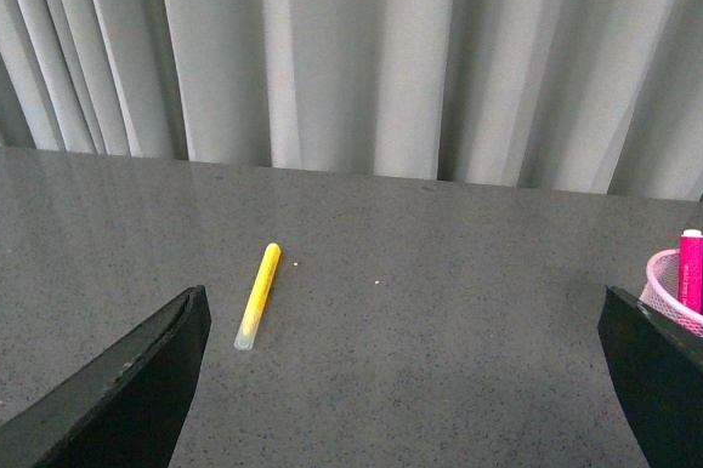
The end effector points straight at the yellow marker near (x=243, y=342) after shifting 10.3cm left and 23.6cm down.
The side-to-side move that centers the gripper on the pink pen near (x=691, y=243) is 25.2cm right.
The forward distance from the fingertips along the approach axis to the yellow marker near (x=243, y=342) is 21.8cm.
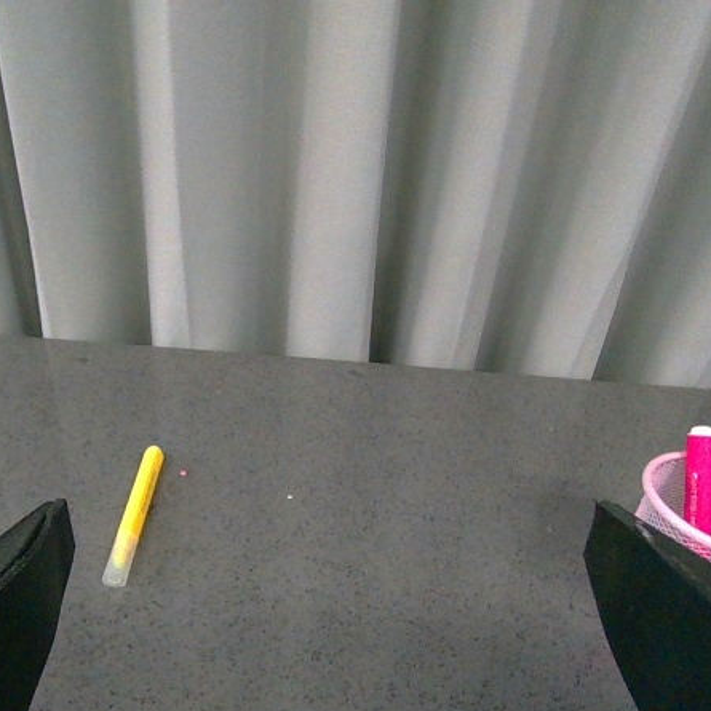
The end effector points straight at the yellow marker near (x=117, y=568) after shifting 10.4cm left and 23.3cm down.
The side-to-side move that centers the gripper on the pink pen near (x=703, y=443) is 25.2cm right.
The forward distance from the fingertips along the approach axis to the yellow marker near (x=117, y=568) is 22.1cm.
